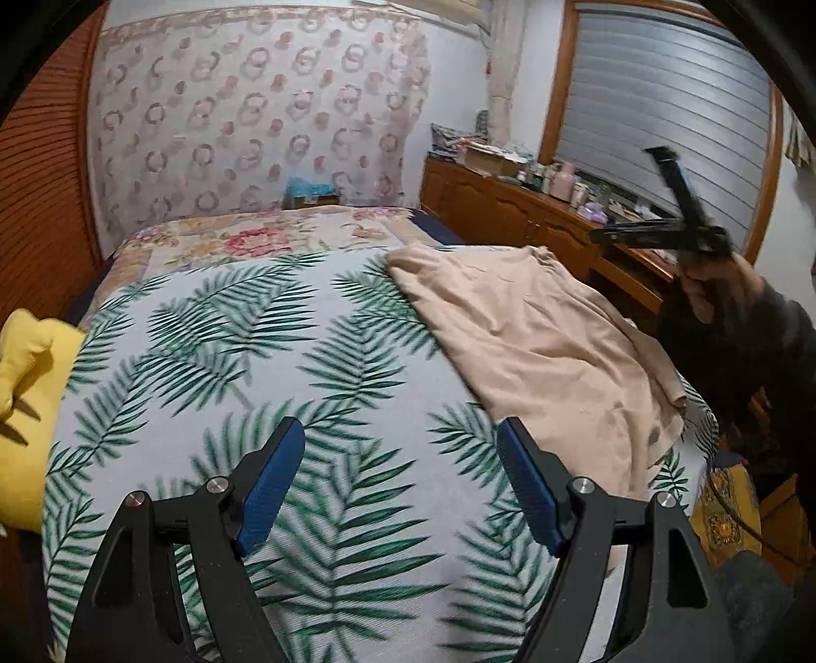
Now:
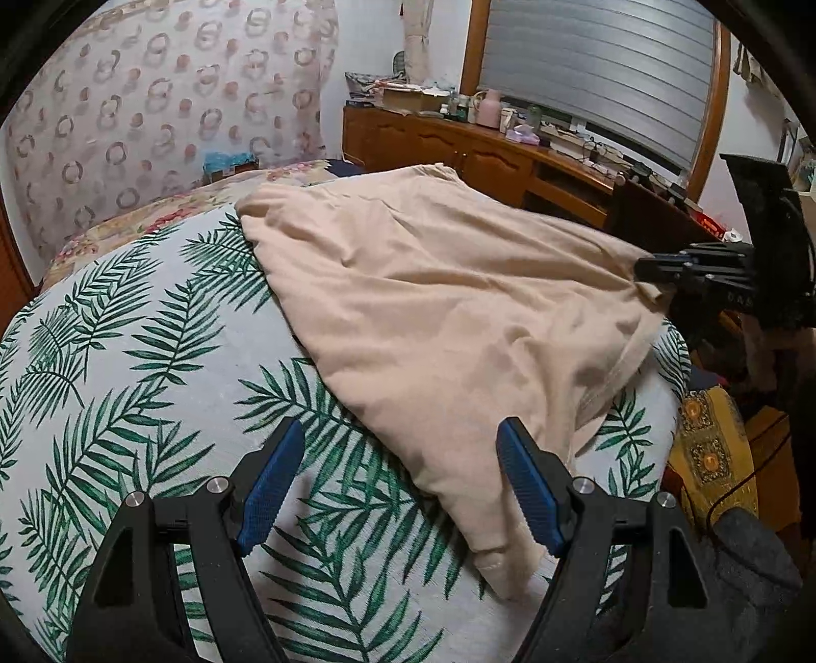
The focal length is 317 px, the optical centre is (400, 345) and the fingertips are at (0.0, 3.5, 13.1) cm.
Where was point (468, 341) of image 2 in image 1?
[590, 405]
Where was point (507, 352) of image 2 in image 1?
[614, 415]
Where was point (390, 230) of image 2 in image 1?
[524, 310]
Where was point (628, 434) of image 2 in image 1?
[673, 482]
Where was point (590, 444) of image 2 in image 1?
[651, 485]
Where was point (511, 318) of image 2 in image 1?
[613, 391]
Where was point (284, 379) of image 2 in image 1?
[465, 417]
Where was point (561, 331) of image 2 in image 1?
[640, 403]
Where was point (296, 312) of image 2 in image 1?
[471, 367]
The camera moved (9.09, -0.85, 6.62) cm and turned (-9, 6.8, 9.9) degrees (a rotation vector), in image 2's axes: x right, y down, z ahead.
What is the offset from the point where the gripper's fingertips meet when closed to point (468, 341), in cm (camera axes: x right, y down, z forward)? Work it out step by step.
Same point in image 1: (590, 405)
Lens distortion: too large to triangulate
Estimated depth ≈ 15.3 cm
Right of the camera = (x - centre x) × depth / focal length = (468 - 400) × 15.3 / 317 = 3.3 cm
Down from the camera = (y - centre y) × depth / focal length = (341 - 345) × 15.3 / 317 = -0.2 cm
Offset = (right, down, depth) - fingertips = (3.3, -0.2, 15.3) - (0.0, 3.5, 13.1) = (3.3, -3.7, 2.2) cm
Would the fingertips close on that exact spot? no
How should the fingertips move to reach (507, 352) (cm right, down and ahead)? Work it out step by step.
Same point in image 1: (614, 415)
Lens distortion: too large to triangulate
Estimated depth ≈ 14.8 cm
Right of the camera ≈ 5.2 cm
Down from the camera ≈ 0.3 cm
Offset = (right, down, depth) - fingertips = (5.2, 0.3, 14.8) - (0.0, 3.5, 13.1) = (5.2, -3.2, 1.7) cm
Would the fingertips close on that exact spot? no
